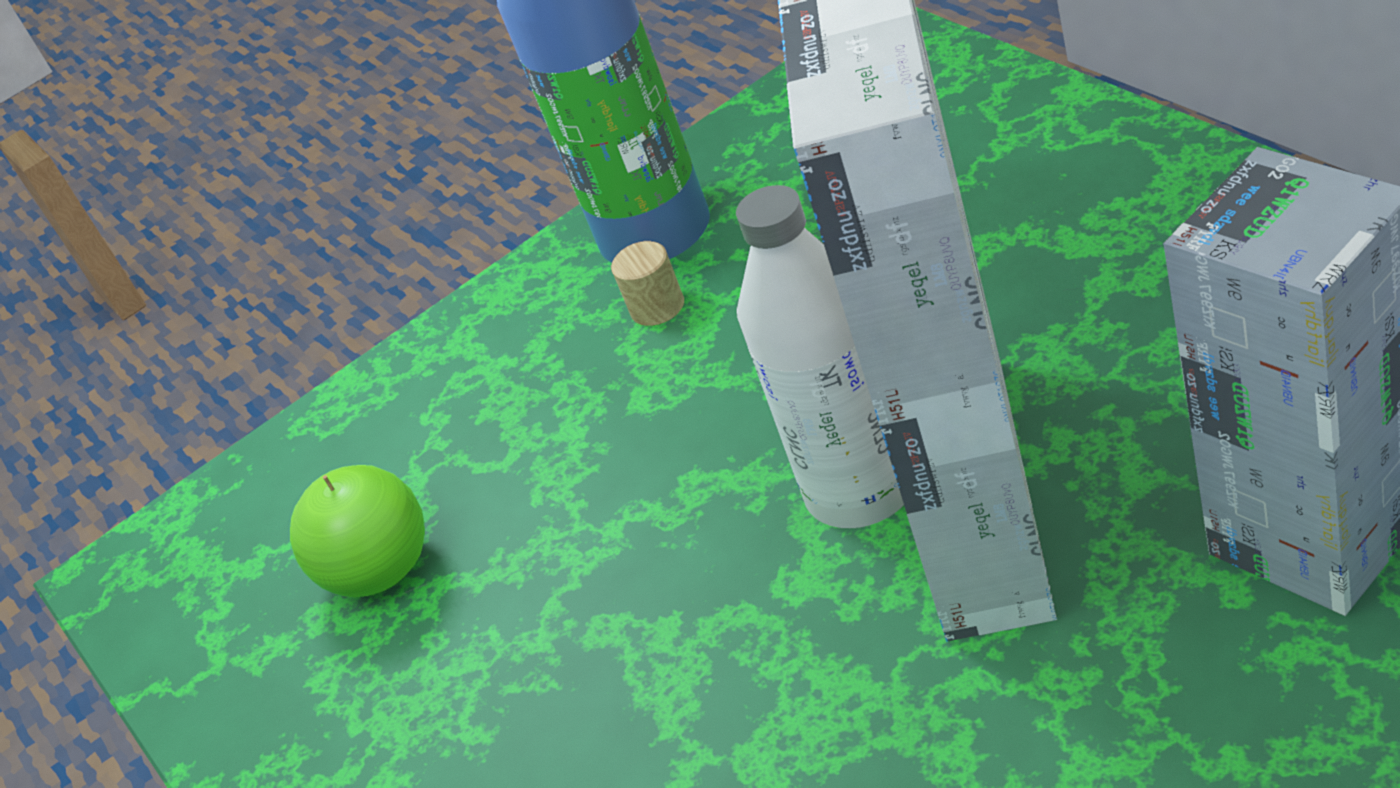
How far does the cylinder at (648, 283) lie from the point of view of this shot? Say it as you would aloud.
Forty-two inches
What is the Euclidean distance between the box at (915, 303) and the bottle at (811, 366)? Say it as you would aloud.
Six inches
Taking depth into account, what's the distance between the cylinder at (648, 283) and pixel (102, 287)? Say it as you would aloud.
Seventy-nine inches
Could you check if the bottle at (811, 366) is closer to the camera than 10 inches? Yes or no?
No
